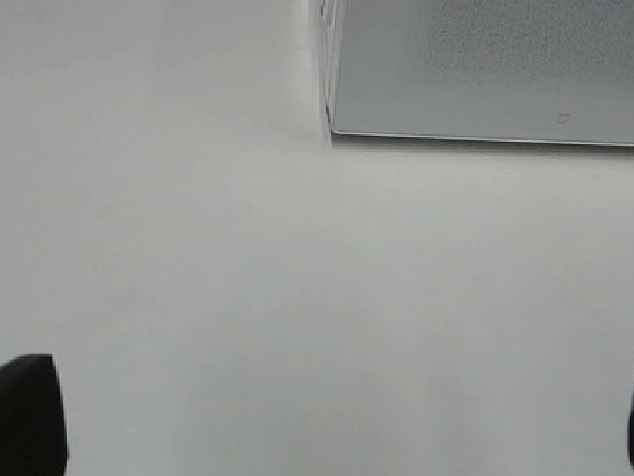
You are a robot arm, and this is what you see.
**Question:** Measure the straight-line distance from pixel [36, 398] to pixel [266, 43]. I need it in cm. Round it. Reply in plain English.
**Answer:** Just about 55 centimetres.

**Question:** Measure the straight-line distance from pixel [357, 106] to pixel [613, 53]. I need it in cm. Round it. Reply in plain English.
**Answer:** Just about 18 centimetres.

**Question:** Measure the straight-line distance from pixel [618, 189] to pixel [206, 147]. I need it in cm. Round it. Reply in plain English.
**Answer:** Just about 31 centimetres.

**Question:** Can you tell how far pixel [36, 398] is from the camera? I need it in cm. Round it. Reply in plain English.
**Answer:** It's roughly 11 centimetres from the lens.

